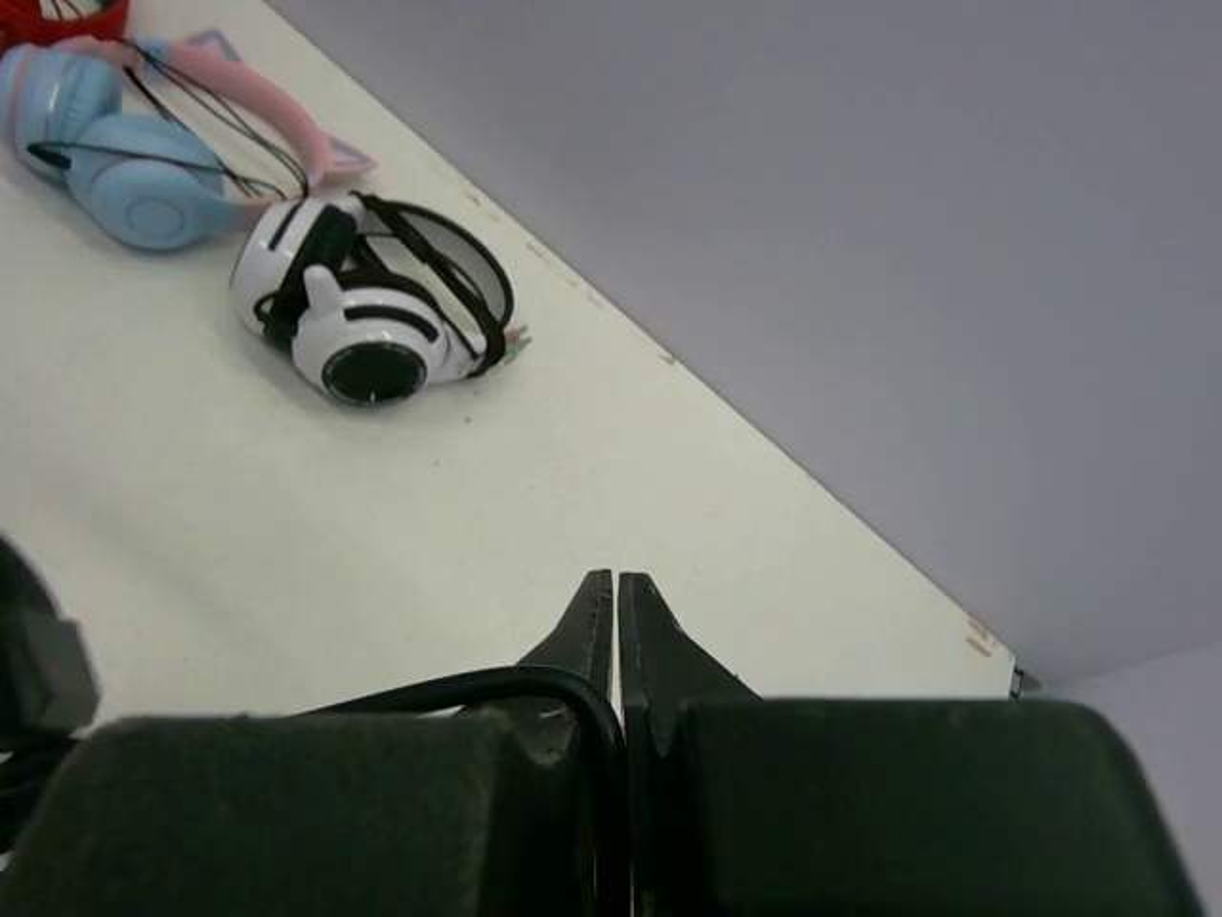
- If this photo were rotated 90 degrees clockwise, would the padded headband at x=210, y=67 end up nearer the bottom or top?
= top
- On a mirror-reversed display of this view, which side of the ear cup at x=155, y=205 would the black-and-white headphones show up on, left or right?
= left
- Which way, left or right in the camera view, would the ear cup need to slide to close the horizontal gap with the black-and-white headphones?
= right
- In a top-to-bottom list of what's in the photo, would the black-and-white headphones be placed after the padded headband?
= yes
- If the photo were read like a map with north at the top, which of the padded headband or the ear cup would be further south?
= the ear cup
- If this photo were rotated a quarter turn anticlockwise, which part would the padded headband end up in, bottom or top?
= bottom
